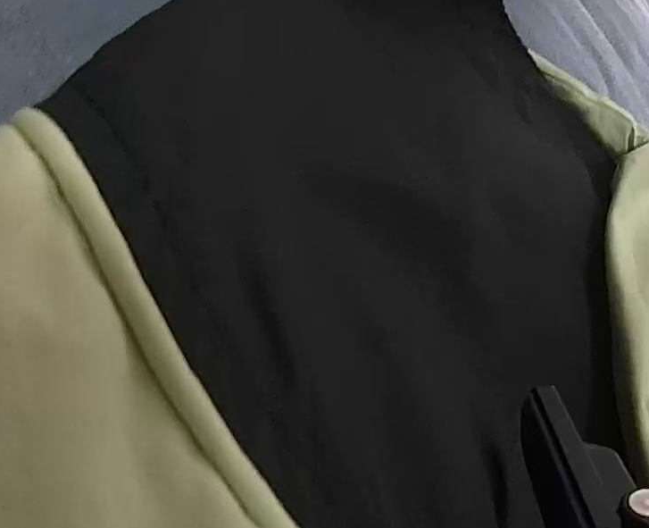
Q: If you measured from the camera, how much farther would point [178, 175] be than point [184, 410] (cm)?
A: About 2.1 cm.
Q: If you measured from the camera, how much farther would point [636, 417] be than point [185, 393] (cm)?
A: About 7.9 cm.
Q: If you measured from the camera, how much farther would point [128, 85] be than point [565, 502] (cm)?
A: About 3.8 cm.
